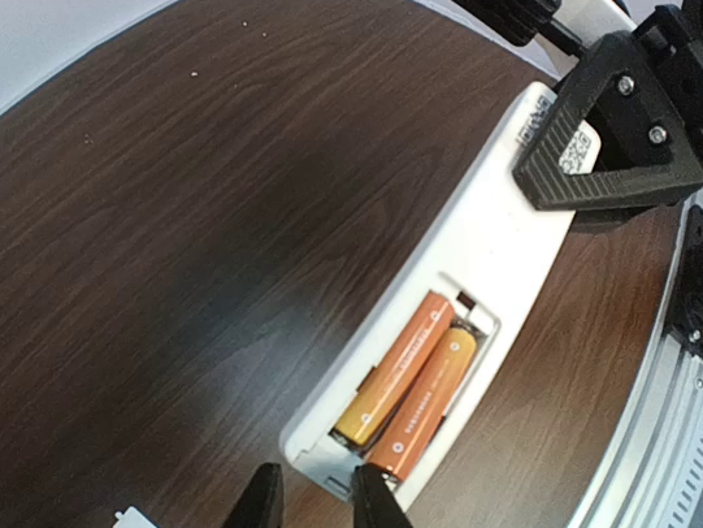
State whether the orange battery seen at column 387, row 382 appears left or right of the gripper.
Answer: Right
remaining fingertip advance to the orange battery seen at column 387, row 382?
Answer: 1.6 cm
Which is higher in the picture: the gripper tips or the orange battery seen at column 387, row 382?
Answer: The orange battery seen at column 387, row 382
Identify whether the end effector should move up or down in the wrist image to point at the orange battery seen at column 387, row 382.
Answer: Up
